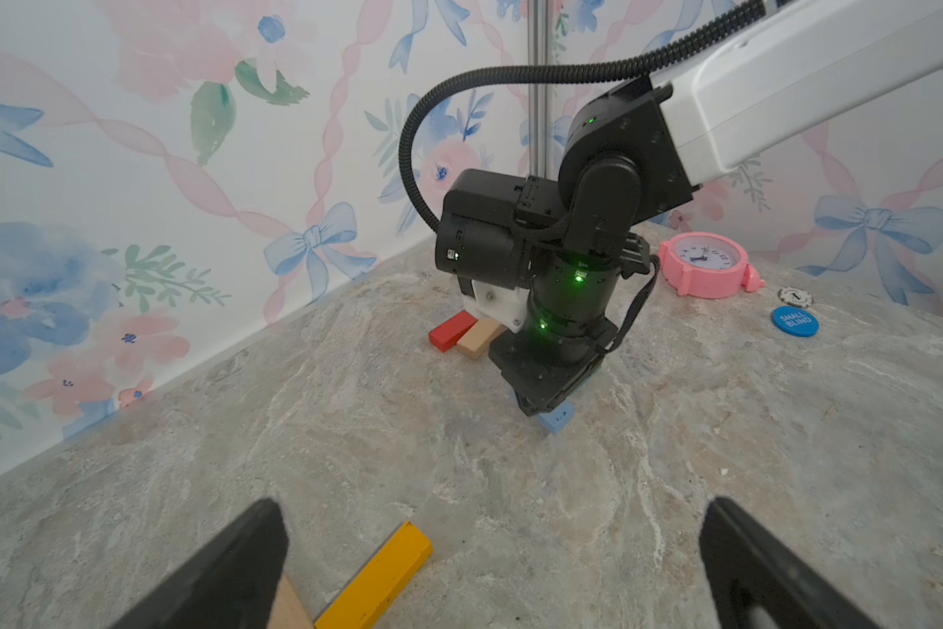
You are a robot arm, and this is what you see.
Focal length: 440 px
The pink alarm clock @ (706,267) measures 11.7 centimeters across.
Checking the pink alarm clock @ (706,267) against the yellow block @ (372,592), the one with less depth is the yellow block.
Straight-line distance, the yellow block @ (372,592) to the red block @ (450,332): 27.3 centimeters.
